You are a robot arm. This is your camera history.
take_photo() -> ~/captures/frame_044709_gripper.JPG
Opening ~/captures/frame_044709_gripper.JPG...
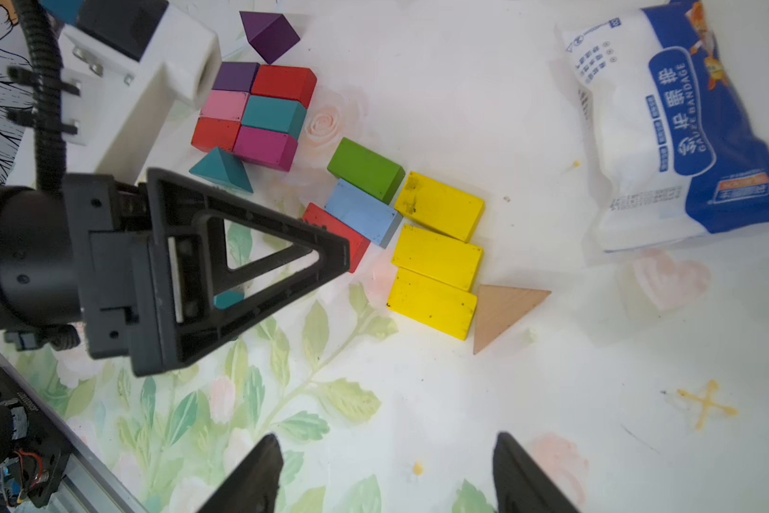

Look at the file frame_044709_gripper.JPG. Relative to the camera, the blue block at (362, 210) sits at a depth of 252 mm.
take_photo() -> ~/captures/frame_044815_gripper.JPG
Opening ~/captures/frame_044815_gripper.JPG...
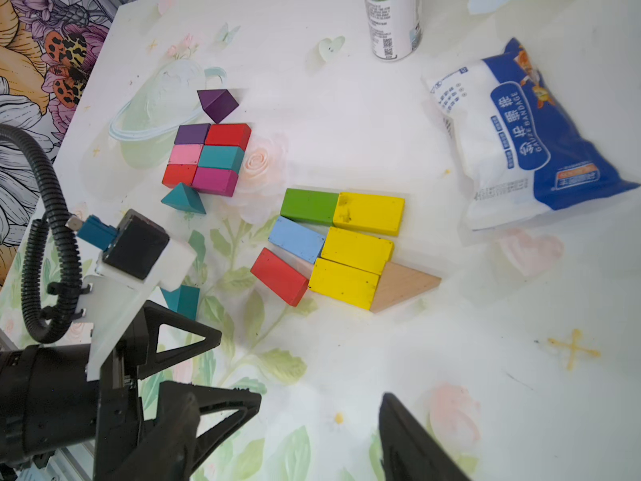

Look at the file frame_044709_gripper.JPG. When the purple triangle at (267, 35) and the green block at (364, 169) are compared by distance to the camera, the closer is the green block.
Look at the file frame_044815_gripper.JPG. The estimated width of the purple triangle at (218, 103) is 41 mm.
